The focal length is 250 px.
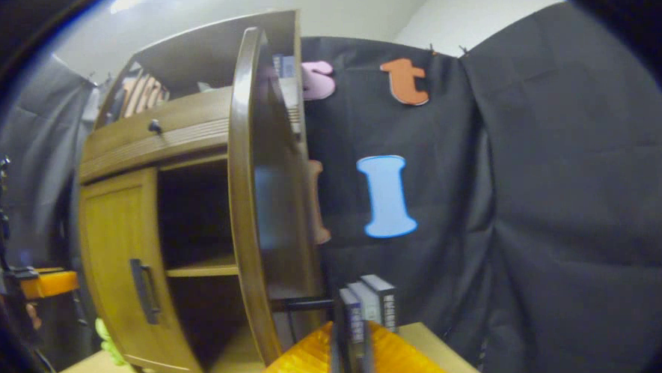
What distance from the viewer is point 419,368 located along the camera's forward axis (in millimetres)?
62

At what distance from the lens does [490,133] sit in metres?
0.799

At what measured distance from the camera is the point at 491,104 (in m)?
0.781

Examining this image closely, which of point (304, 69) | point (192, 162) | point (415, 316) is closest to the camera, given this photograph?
point (192, 162)

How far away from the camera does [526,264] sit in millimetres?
579

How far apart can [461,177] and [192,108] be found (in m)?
0.840

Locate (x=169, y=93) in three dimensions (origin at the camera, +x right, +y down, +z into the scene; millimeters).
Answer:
(-692, -492, 797)

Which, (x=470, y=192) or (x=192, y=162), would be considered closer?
(x=192, y=162)

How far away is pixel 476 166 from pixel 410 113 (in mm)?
342

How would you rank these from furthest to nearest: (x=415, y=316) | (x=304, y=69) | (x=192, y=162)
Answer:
(x=304, y=69) > (x=415, y=316) > (x=192, y=162)

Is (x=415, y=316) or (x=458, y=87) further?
(x=458, y=87)

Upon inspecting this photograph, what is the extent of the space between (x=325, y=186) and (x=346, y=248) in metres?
0.235

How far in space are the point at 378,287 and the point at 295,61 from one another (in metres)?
0.595

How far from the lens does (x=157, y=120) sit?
363 mm

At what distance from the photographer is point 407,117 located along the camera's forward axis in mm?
843

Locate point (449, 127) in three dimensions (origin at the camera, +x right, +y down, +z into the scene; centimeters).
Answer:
(45.3, -27.7, 83.5)

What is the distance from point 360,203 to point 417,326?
545 mm

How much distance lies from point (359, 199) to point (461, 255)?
0.452 meters

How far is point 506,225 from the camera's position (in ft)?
2.295

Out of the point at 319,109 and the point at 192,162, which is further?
the point at 319,109

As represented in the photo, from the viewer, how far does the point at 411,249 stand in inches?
29.17

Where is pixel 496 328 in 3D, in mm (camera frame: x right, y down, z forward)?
(691, 635, 651)

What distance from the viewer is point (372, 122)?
0.831 meters
